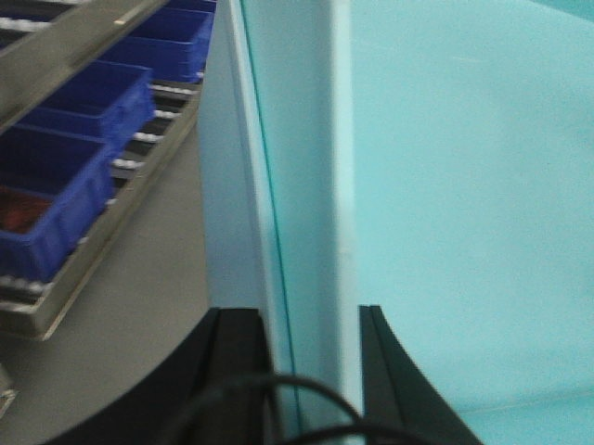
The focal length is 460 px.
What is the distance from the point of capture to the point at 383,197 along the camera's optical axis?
0.214 m

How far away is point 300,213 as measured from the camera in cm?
10.4

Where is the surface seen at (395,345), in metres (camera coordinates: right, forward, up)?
(0.021, 0.090, -0.028)

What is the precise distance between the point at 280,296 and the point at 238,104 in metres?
0.059

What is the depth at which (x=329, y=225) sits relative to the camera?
90 millimetres

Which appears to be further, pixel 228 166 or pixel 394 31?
pixel 394 31

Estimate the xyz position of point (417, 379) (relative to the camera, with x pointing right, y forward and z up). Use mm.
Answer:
(23, 80, -31)

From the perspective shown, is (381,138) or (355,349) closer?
(355,349)

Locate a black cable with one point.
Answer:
(290, 380)

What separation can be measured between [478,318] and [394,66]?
0.421 feet

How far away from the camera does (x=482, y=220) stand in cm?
22.8

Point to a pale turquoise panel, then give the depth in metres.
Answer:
[306, 184], 0.102 metres

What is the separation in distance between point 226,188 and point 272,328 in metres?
0.073

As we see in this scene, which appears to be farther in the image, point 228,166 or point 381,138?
point 381,138

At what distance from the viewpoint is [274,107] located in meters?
0.117

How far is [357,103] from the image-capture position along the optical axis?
22.1 cm

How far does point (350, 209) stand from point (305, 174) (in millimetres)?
19

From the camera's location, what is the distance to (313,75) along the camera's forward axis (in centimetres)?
10.2

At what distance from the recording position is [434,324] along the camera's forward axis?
21.2 centimetres
